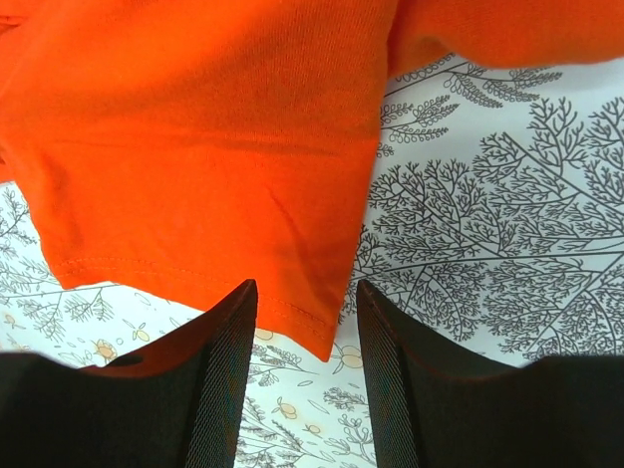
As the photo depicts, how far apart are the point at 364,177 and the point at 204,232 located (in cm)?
7.8

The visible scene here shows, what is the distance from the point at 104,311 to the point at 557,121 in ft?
0.819

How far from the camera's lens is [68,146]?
0.517 feet

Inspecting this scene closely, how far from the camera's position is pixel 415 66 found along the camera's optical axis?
0.113 m

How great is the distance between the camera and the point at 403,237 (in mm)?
146

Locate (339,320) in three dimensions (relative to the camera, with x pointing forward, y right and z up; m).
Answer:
(0.177, 0.012, -0.039)

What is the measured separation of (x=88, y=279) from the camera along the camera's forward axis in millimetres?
205

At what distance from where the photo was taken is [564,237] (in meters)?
0.126

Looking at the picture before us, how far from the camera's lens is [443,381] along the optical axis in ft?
0.169

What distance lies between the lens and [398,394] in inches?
3.02

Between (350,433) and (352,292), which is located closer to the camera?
(352,292)

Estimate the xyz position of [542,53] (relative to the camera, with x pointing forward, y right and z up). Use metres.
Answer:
(0.097, 0.057, 0.045)

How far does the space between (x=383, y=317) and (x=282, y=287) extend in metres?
0.079

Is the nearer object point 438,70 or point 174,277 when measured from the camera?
point 438,70

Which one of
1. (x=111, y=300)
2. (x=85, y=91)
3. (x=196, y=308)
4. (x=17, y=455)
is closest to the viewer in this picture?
(x=17, y=455)

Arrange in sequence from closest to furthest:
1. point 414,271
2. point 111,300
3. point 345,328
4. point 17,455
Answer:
point 17,455 < point 414,271 < point 345,328 < point 111,300

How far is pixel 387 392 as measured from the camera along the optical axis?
8.8cm

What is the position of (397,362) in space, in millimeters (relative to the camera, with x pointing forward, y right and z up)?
(78, 17, -26)

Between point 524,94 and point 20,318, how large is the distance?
0.339 m

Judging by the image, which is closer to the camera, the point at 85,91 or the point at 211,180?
the point at 85,91

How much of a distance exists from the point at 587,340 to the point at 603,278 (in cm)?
2.8

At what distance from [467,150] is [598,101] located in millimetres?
35

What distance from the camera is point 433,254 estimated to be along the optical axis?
0.476 ft
